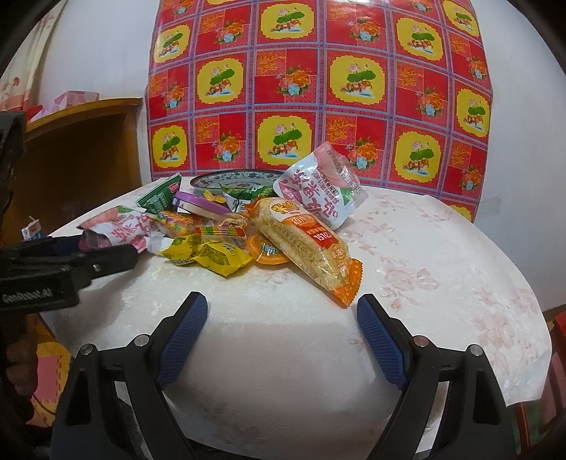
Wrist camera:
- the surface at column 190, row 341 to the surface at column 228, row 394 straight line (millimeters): 31
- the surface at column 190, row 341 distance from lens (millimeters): 87
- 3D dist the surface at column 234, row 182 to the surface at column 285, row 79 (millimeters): 242
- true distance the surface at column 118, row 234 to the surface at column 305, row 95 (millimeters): 411
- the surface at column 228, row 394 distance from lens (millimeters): 73
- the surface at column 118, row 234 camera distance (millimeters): 137
